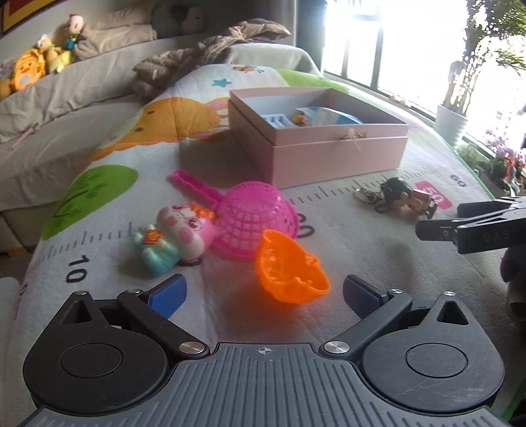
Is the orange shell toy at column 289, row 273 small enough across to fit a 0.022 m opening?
No
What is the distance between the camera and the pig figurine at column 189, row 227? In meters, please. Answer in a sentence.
The pig figurine at column 189, row 227 has a depth from the camera of 0.168 m.
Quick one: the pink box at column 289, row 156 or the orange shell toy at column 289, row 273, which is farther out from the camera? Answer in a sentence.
Comparing the orange shell toy at column 289, row 273 with the pink box at column 289, row 156, the object at greater depth is the pink box.
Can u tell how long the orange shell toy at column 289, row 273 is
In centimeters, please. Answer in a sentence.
A ruler laid along the orange shell toy at column 289, row 273 would read about 4.8 cm.
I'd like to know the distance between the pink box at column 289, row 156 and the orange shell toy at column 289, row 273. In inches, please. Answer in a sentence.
Measured point to point, the pink box at column 289, row 156 and the orange shell toy at column 289, row 273 are 5.2 in apart.
